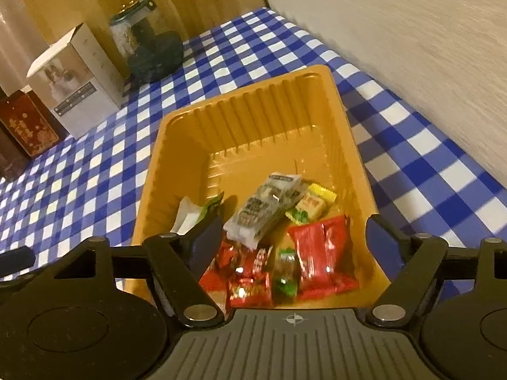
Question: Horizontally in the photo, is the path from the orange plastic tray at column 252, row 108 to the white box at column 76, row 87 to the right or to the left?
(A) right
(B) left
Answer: (B) left

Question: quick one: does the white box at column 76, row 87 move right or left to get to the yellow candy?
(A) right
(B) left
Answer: (A) right

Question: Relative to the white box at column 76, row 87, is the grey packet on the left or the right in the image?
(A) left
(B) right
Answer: (B) right

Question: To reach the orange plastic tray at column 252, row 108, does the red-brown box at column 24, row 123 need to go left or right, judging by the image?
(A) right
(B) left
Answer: (A) right

